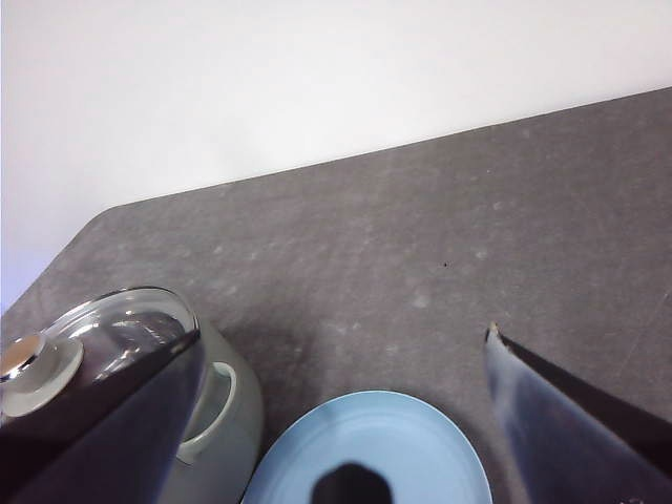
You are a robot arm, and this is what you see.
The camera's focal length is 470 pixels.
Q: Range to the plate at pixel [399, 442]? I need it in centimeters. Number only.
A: 40.2
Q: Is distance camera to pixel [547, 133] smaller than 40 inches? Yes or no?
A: yes
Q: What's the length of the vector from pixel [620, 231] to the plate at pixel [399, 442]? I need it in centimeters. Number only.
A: 30.5
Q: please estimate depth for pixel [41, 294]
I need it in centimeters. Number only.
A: 87.1
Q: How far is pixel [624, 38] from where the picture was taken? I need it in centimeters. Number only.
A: 60.1
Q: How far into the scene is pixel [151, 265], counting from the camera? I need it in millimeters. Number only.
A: 798
